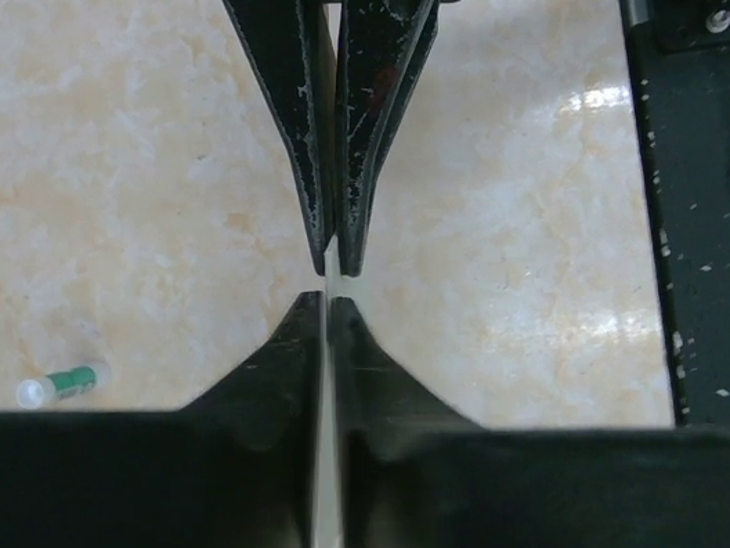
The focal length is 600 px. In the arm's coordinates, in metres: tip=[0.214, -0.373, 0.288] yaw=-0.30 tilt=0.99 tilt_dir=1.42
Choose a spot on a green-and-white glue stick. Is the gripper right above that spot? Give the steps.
Green-and-white glue stick: at (67, 384)
Spot straight below the gripper: (414, 303)
Gap right in the image: about -0.227 m
Gap up in the image: about -0.055 m
Image right, in the arm's axes = (cos(yaw), sin(yaw)) = (cos(-0.30), sin(-0.30)) = (0.955, -0.296)
Image up, in the arm's axes = (-sin(yaw), cos(yaw)) = (0.296, 0.955)
Move = gap right * image right + gap up * image up = -0.227 * (0.955, -0.296) + (-0.055) * (0.296, 0.955) = (-0.233, 0.015) m
New position = tip + move = (0.214, -0.373) + (-0.233, 0.015) = (-0.019, -0.358) m
Length of the move = sqrt((-0.233)^2 + 0.015^2) = 0.233 m
Lined up (within 0.02 m)? 0.233 >= 0.02, so no
